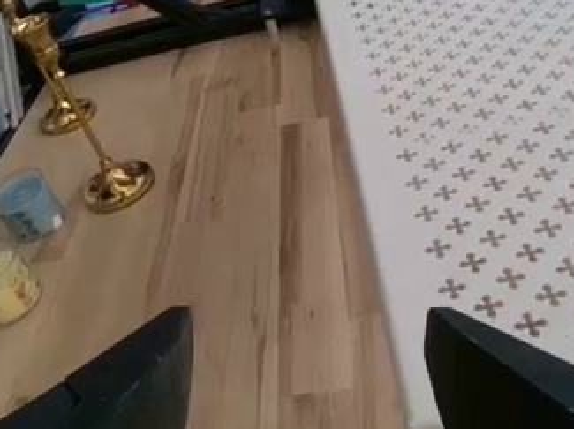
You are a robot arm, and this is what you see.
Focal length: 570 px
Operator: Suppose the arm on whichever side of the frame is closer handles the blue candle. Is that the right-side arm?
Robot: No.
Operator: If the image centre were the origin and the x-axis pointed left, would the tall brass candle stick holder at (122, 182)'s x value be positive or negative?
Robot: Positive.
